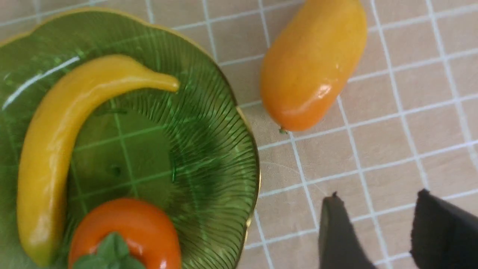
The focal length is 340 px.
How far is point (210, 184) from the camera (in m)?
0.292
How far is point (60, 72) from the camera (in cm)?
29.0
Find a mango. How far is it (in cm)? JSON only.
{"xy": [312, 64], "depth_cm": 26.2}
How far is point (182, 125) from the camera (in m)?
0.296
